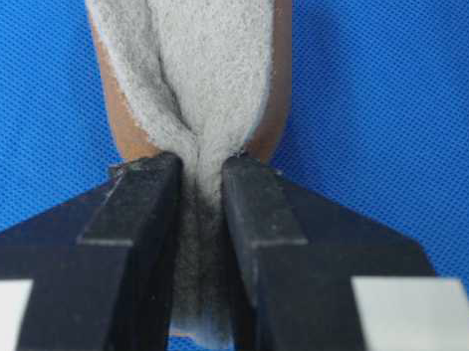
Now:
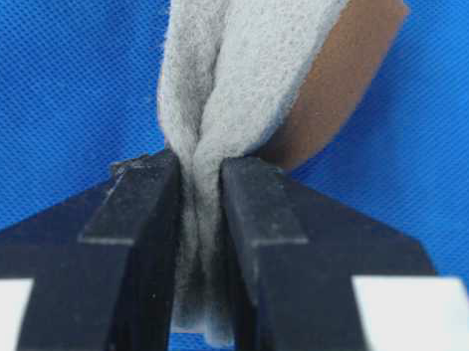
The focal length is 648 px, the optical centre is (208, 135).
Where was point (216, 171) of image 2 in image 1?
moved
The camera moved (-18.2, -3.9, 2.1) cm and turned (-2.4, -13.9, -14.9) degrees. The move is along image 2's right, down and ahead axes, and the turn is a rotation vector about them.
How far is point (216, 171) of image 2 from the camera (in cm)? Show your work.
Same point in image 1: it moved, so can't triangulate
Depth ≈ 13.8 cm
